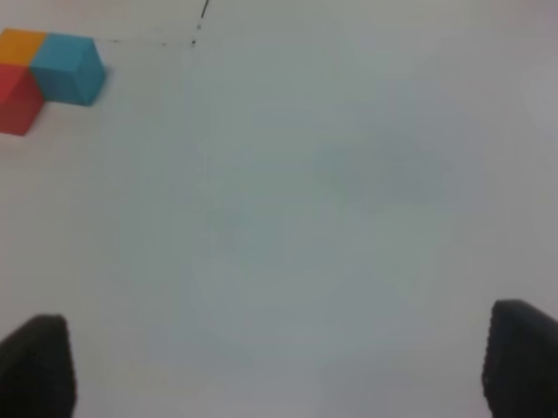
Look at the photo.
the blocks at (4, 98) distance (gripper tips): 37.7 cm
